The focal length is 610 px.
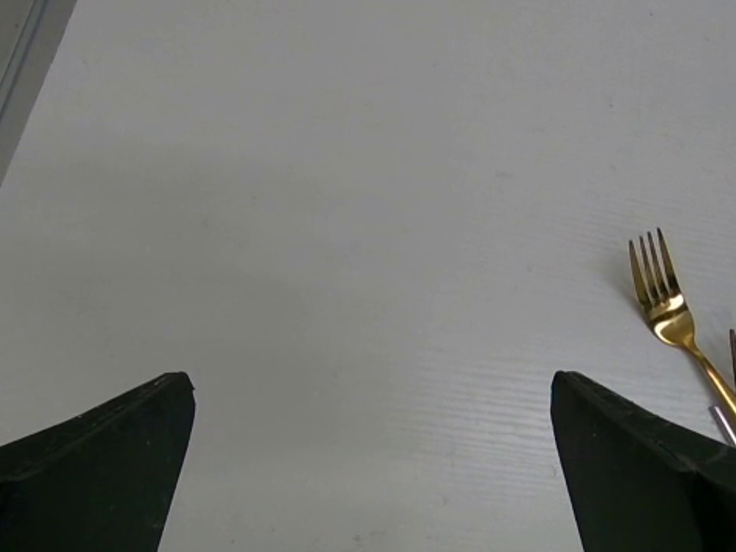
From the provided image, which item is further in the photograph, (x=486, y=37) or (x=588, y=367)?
(x=486, y=37)

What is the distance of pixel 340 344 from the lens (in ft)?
0.921

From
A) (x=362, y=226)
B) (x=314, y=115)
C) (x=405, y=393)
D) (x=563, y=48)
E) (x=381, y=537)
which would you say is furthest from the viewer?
(x=563, y=48)

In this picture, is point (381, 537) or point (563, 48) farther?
point (563, 48)

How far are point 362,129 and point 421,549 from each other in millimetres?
211

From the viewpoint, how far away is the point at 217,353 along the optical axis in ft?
0.907

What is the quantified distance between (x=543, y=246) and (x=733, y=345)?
10.3cm

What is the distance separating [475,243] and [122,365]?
6.94 inches

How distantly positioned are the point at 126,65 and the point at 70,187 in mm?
78

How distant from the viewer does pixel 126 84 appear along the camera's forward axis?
33.4 centimetres

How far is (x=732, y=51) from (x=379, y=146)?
0.228m

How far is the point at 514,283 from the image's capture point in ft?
0.973

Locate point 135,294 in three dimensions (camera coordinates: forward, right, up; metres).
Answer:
(0.286, -0.108, -0.009)

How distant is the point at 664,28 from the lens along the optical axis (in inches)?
14.53

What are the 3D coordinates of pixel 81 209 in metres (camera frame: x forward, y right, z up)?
(0.303, -0.140, 0.032)

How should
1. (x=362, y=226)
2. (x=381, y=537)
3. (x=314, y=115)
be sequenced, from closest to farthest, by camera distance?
(x=381, y=537) → (x=362, y=226) → (x=314, y=115)

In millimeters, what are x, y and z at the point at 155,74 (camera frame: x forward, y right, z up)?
(337, -114, 108)

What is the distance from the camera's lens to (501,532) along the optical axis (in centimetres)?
25.0

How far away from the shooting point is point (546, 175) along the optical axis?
1.060 feet

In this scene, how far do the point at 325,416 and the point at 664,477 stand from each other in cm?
19.4

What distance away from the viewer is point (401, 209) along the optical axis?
310 millimetres

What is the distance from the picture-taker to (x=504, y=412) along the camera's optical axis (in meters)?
0.271

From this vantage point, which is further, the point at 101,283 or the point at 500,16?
the point at 500,16
